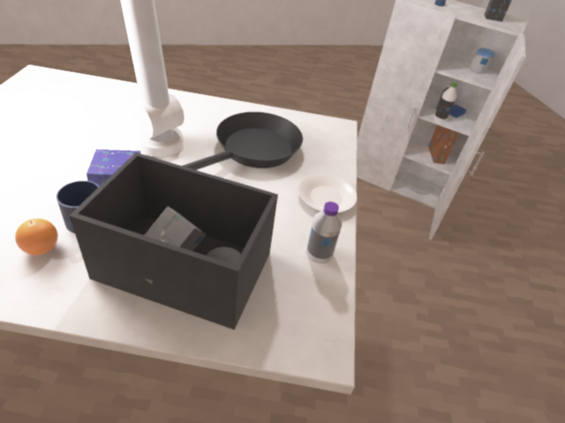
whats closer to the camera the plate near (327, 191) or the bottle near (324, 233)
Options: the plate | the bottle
the bottle

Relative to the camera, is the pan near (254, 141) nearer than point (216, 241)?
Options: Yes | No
No

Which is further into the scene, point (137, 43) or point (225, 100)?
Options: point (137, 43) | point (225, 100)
point (225, 100)

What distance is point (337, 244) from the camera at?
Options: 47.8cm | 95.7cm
95.7cm

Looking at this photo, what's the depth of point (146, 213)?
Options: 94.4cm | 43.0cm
94.4cm

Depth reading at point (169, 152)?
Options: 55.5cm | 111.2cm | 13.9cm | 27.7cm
111.2cm

